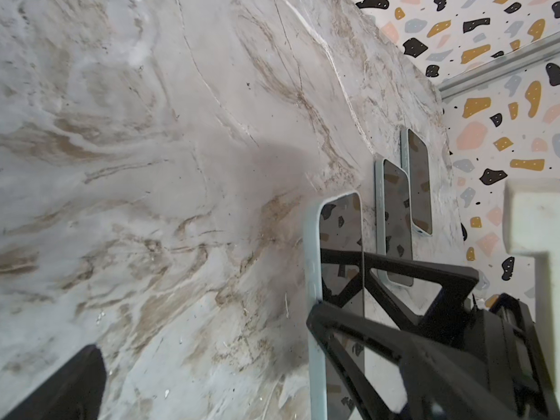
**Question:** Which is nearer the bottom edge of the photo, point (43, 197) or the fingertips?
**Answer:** the fingertips

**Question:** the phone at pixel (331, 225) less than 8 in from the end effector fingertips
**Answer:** yes

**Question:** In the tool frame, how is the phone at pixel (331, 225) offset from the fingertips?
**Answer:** 2.1 in right, 0.9 in down, 4.2 in forward

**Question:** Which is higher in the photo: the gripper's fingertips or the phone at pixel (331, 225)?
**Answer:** the phone at pixel (331, 225)

